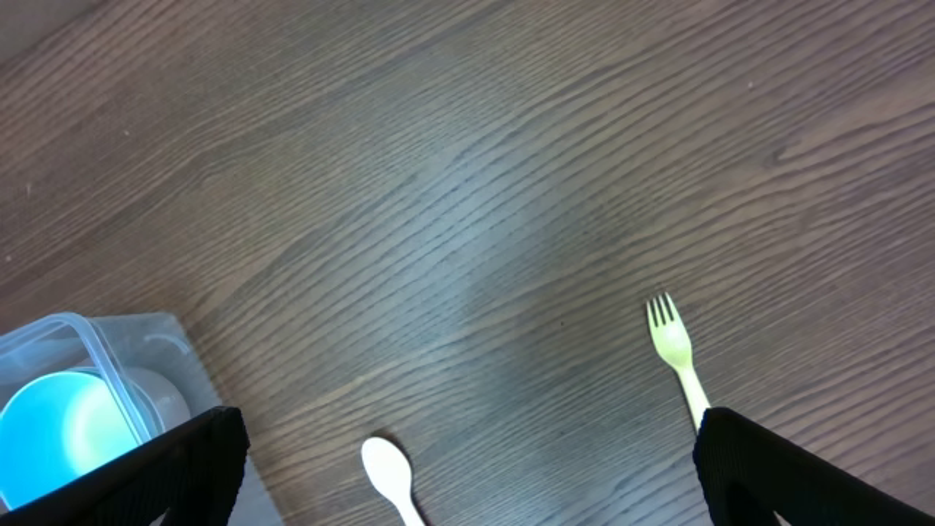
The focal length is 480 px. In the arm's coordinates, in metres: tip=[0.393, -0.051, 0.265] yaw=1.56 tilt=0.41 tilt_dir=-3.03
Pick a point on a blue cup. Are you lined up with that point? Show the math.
Blue cup: pixel (66, 433)
Spot straight below the gripper: (483, 300)
Offset right in the image ≈ -0.327 m
Offset up in the image ≈ -0.109 m
Image right, in the arm's axes = (cos(yaw), sin(yaw)) = (cos(1.56), sin(1.56)) = (0.011, 1.000)
Image up, in the arm's axes = (-sin(yaw), cos(yaw)) = (-1.000, 0.011)
Move = offset right × image right + offset up × image up = -0.327 × (0.011, 1.000) + (-0.109) × (-1.000, 0.011) = (0.105, -0.328) m
Goal = tip + move = (0.393, -0.051) + (0.105, -0.328) = (0.498, -0.379) m
Distance to move = √(0.105² + (-0.328)²) = 0.344 m
Lined up (within 0.02 m)? 0.344 ≥ 0.02, so no
